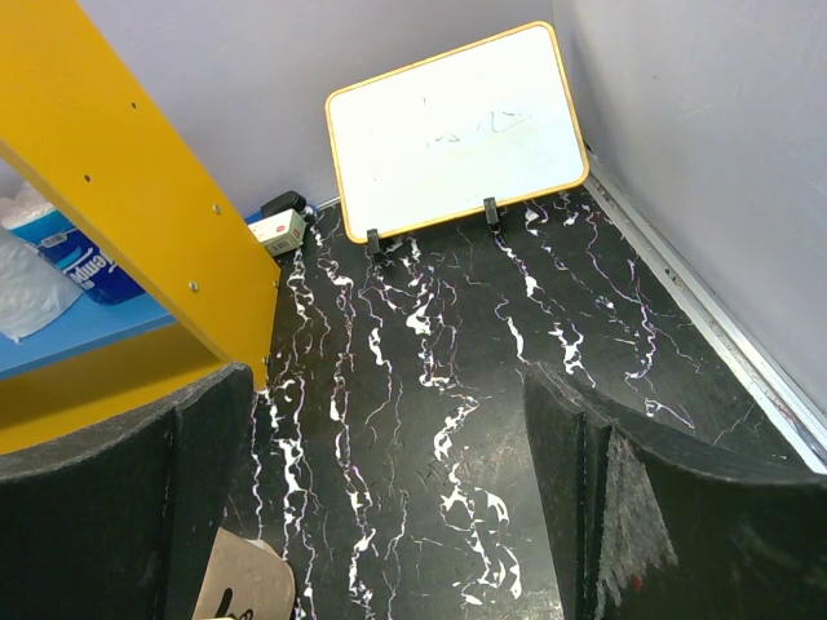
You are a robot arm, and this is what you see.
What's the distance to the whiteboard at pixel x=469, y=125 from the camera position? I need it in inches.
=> 24.1
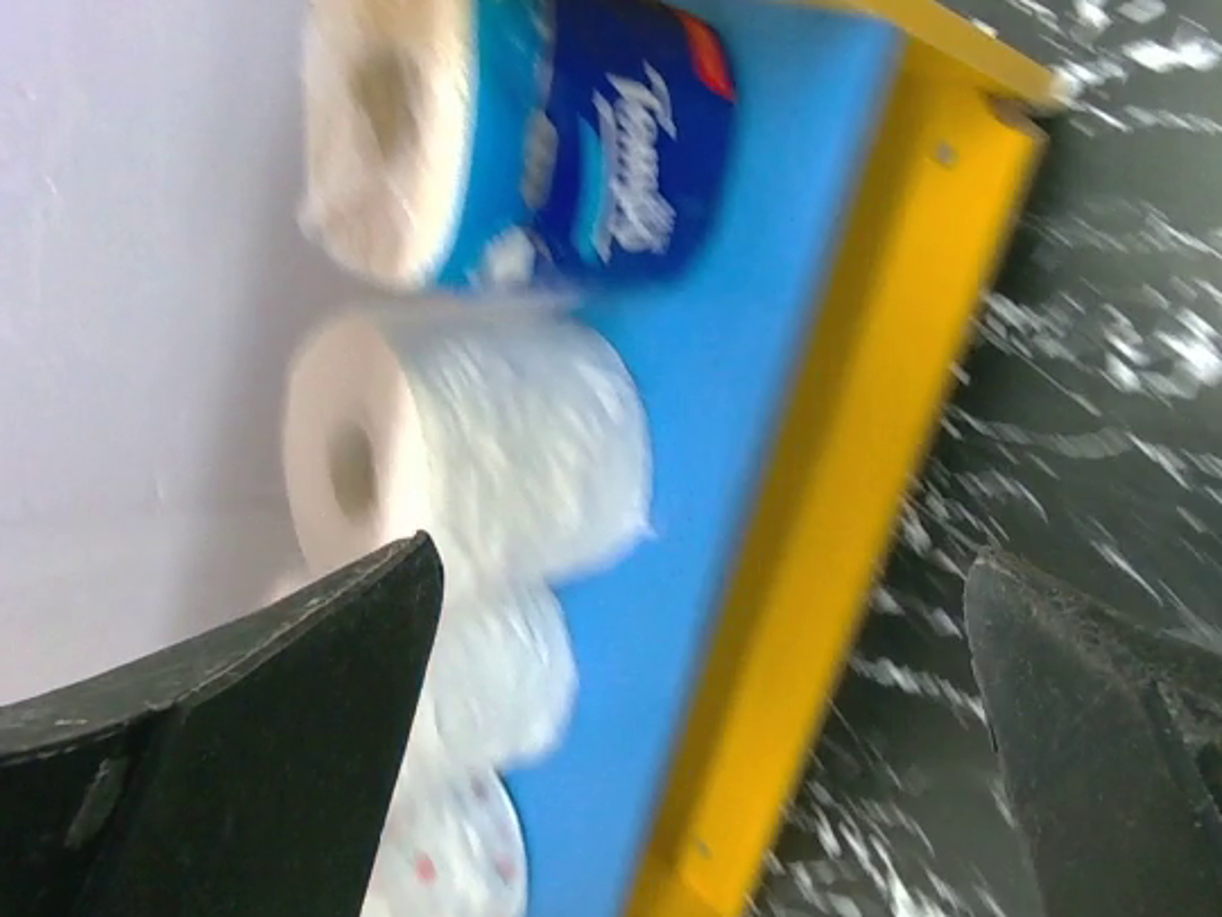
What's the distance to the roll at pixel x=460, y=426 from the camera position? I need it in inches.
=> 11.5
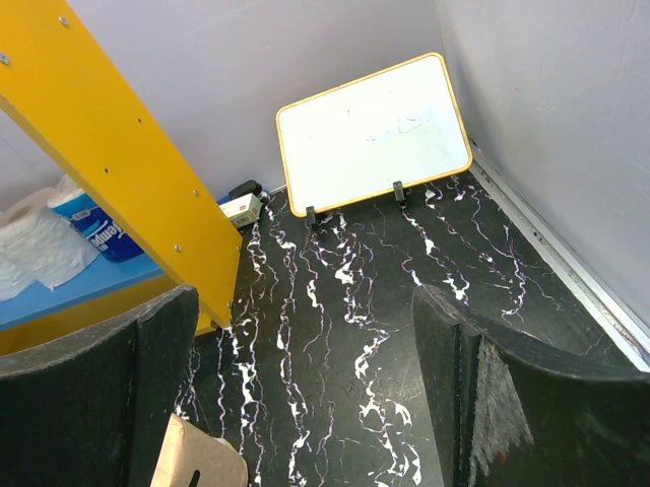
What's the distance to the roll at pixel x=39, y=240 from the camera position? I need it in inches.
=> 21.0
